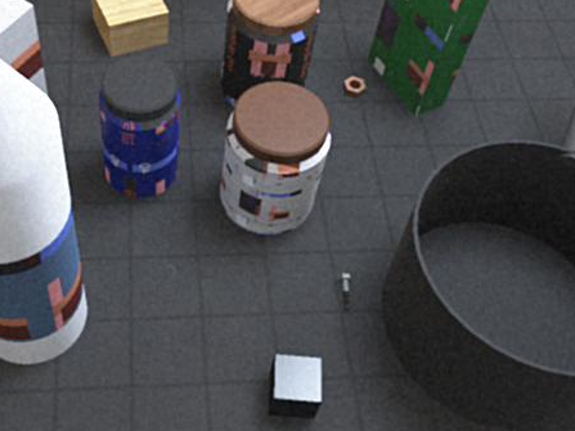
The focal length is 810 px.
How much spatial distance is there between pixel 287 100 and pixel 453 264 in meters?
0.209

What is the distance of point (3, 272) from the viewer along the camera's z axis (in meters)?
0.500

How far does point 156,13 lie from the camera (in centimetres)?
79.4

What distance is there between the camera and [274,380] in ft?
1.978

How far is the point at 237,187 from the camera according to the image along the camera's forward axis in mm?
671

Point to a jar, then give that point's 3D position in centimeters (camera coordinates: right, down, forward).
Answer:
(274, 157), at (-1.0, -4.5, 62.4)

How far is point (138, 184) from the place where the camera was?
2.282 ft

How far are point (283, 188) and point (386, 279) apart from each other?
0.391ft

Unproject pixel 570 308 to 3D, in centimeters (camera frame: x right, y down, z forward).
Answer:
(23.9, 7.8, 71.1)

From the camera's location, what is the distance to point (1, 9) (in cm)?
59.0

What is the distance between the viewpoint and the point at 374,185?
2.500ft

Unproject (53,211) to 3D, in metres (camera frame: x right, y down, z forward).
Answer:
(-0.144, -0.002, 0.486)

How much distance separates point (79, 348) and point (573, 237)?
42.8 centimetres

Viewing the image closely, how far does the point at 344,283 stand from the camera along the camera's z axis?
690 mm

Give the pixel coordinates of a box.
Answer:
[428,17]
